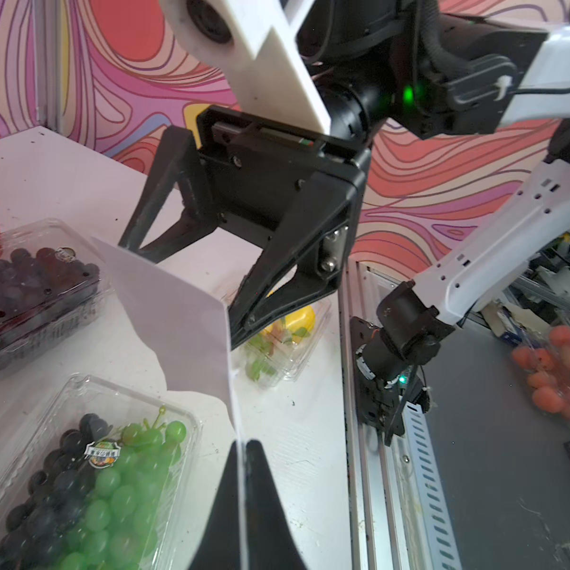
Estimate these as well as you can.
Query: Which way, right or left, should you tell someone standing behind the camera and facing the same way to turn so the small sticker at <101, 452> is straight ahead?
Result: Left
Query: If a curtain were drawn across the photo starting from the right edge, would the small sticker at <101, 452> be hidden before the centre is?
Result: No
